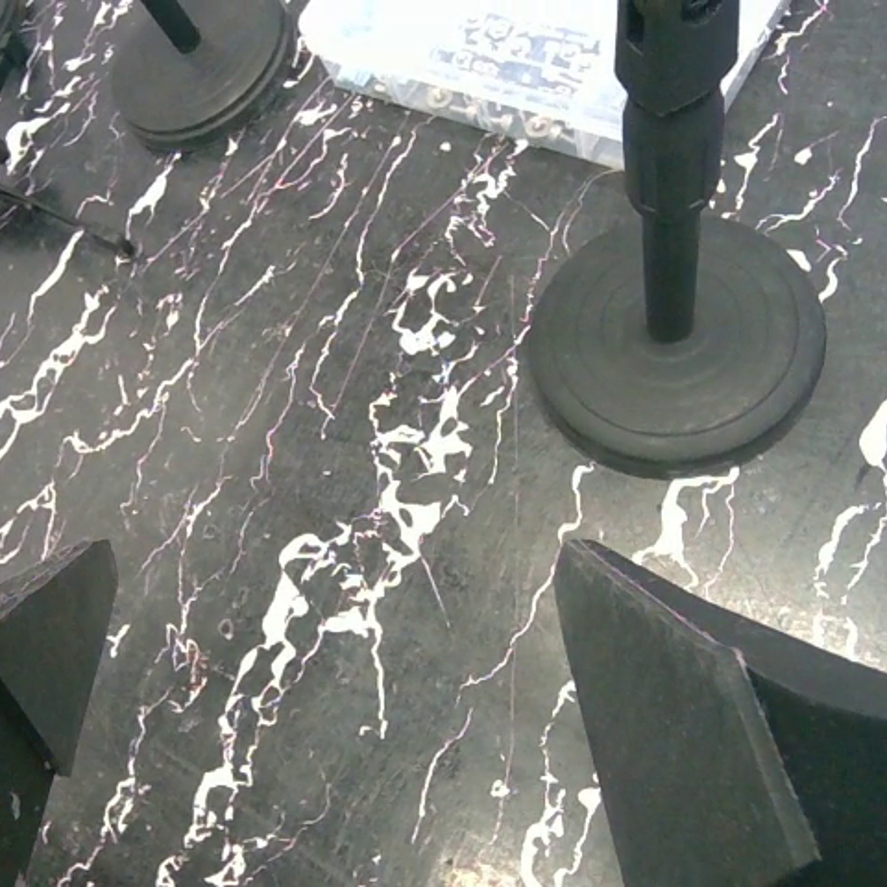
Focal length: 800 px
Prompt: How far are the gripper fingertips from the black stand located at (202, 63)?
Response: About 0.387 m

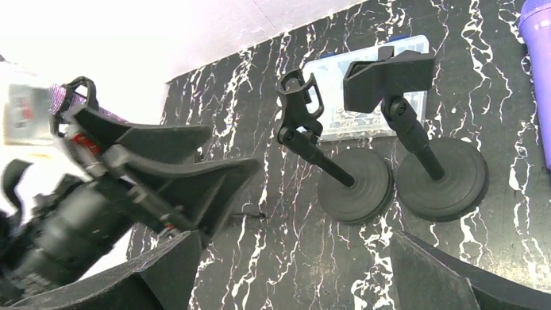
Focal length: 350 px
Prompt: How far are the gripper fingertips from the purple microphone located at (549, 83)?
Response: About 0.380 m

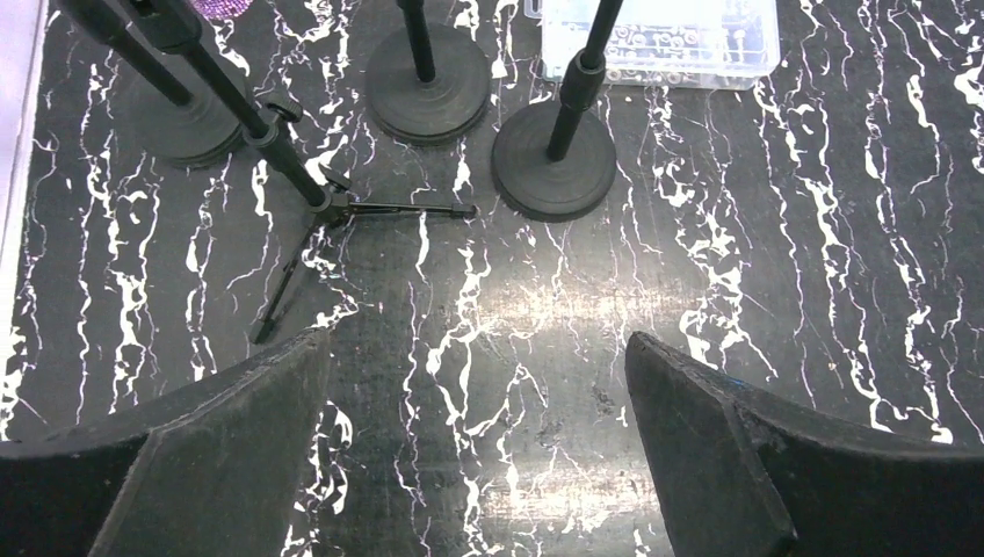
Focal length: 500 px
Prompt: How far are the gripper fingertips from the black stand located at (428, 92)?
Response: About 0.344 m

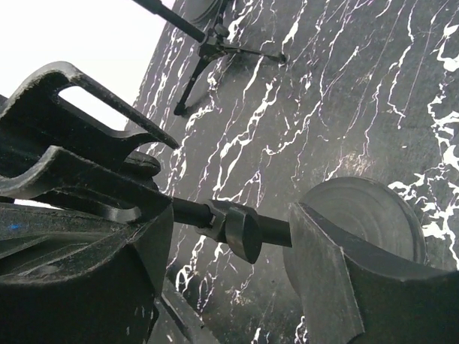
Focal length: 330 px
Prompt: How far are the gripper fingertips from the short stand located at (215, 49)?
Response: About 0.345 m

